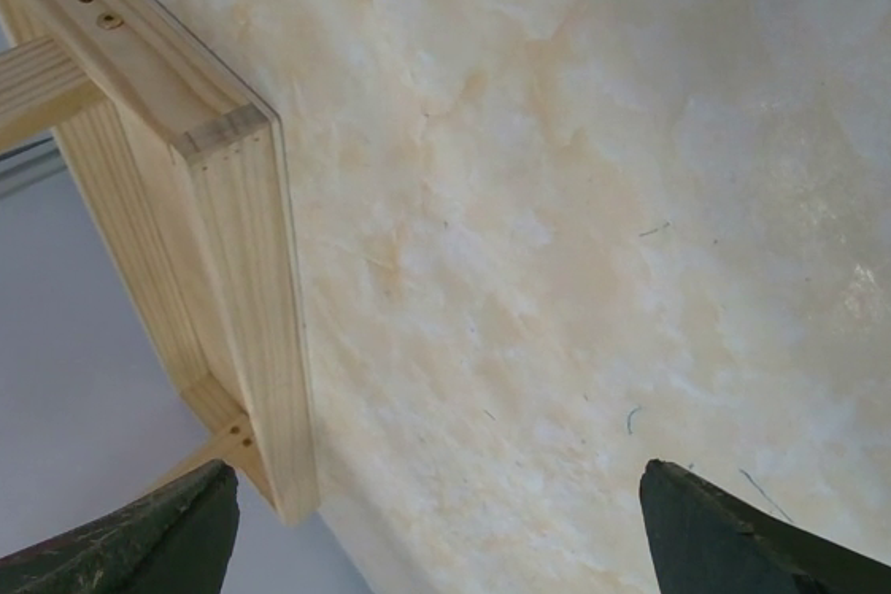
The lateral offset of the wooden rack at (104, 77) from the gripper fingertips is 172 millimetres left.
The distance from the camera to the wooden rack is 334 millimetres.
